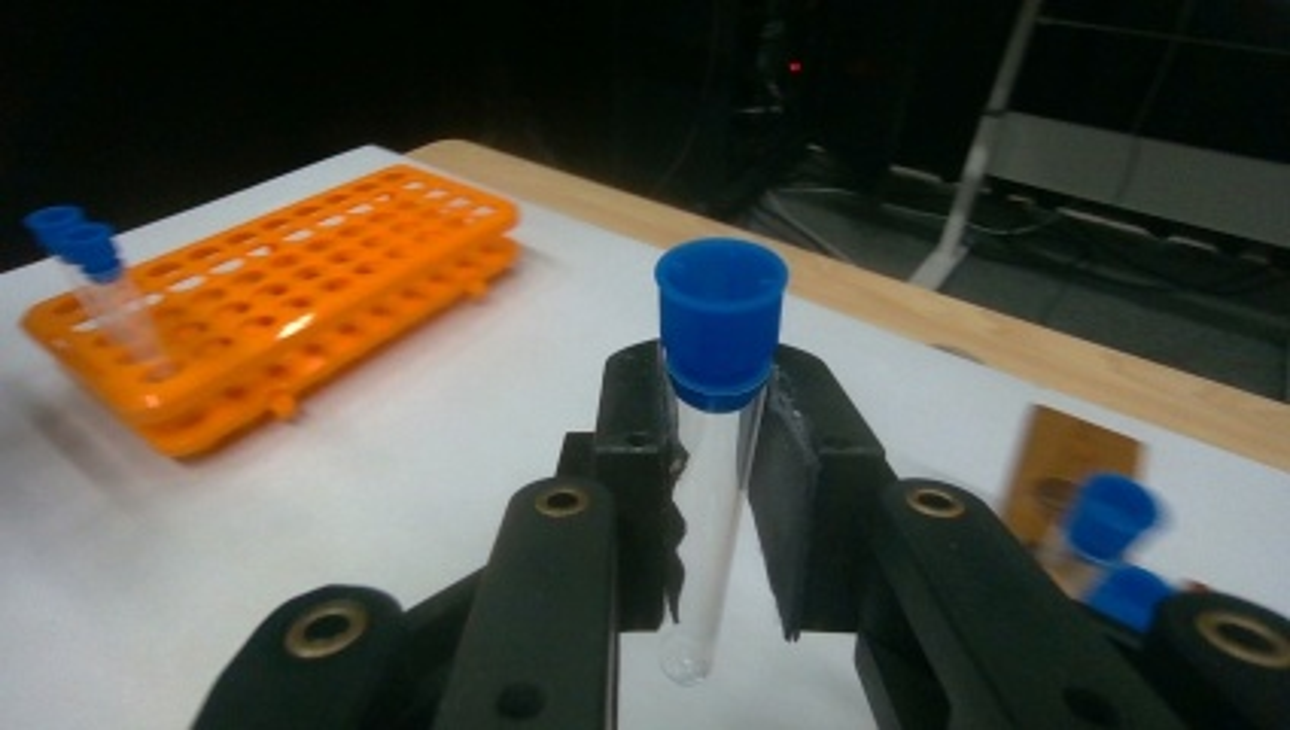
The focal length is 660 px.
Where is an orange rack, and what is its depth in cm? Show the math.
Pixel: (281, 296)
Endpoints: (89, 390), (514, 223)
Apparent size = sqrt((514 - 89)^2 + (390 - 223)^2) = 457 px
Physical size: about 23.4 cm
Depth = focal length * physical size / apparent size = 660 * 23.4 / 457 = 33.8 cm
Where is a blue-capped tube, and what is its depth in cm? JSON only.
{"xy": [722, 278], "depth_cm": 7.9}
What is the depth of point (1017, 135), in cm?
146.8
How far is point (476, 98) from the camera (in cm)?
159.8
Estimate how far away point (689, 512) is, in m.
0.089
